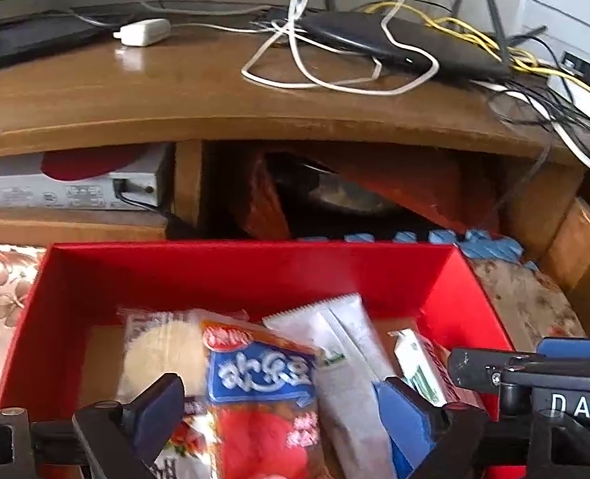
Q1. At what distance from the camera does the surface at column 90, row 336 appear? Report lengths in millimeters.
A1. 270 mm.

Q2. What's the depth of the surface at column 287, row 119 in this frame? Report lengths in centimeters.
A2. 28.5 cm.

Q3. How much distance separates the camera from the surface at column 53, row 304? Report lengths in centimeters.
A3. 23.1 cm.

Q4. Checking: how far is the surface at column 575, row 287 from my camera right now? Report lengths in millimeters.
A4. 395 mm.

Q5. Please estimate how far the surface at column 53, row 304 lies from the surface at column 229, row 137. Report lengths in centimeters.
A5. 15.6 cm.

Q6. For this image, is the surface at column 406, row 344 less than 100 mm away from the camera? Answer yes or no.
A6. No.

